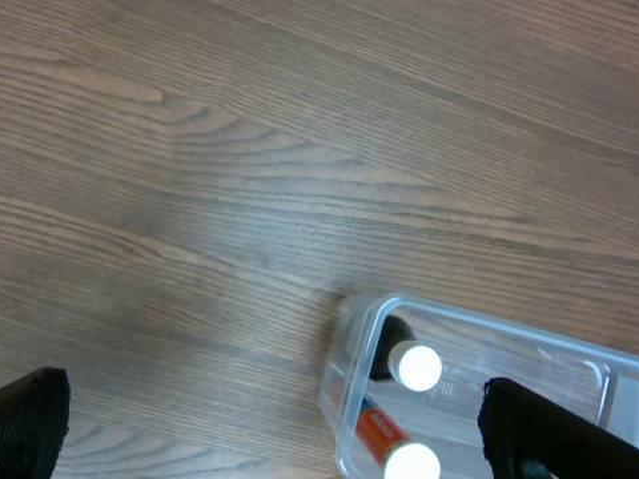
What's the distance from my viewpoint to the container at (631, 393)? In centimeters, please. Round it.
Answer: Roughly 41cm.
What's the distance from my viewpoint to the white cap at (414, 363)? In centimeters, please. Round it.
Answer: Roughly 28cm.
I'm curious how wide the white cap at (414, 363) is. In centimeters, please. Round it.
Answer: It's about 4cm across.
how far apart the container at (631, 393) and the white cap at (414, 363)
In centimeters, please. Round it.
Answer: Best guess: 29cm.
